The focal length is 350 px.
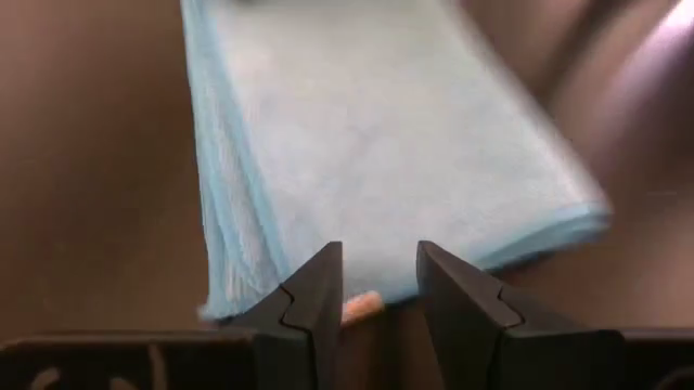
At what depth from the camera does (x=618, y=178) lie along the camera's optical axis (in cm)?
17.8

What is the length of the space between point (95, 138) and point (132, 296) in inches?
2.92

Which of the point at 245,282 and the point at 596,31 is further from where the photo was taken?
the point at 596,31

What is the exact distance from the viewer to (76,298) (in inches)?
4.50

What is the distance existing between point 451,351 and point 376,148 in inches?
3.54

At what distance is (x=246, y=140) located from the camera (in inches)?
5.84

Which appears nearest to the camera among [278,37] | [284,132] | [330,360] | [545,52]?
[330,360]

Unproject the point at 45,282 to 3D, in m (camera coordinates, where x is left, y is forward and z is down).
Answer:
(0.101, 0.115, 0.028)

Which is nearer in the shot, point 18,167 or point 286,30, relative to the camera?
point 18,167

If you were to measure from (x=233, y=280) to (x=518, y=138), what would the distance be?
5.08 inches

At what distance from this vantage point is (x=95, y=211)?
130mm

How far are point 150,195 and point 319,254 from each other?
83mm

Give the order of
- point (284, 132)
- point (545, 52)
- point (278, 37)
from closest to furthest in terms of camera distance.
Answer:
point (284, 132)
point (278, 37)
point (545, 52)

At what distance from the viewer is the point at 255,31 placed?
0.597 feet

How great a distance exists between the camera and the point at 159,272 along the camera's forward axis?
12.2cm

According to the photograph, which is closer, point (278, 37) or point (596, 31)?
point (278, 37)

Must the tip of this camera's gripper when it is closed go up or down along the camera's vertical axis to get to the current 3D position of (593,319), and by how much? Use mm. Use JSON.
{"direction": "down", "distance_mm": 28}

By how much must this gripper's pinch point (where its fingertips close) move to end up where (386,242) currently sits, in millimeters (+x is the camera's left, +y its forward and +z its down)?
(-3, 21, -3)

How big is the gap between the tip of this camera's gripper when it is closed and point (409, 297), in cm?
2.6

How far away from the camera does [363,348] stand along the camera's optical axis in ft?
0.390

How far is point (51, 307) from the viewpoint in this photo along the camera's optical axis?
112 mm

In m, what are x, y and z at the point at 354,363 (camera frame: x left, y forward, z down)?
(-0.001, 0.116, 0.055)

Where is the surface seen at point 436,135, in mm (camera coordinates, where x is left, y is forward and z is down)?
(-38, 153, -27)

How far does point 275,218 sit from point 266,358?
0.096m

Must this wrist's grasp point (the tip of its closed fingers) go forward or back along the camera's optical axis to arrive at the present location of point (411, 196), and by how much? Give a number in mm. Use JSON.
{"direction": "forward", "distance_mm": 30}

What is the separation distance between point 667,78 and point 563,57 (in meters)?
0.073

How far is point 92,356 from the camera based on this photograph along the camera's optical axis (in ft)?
0.115
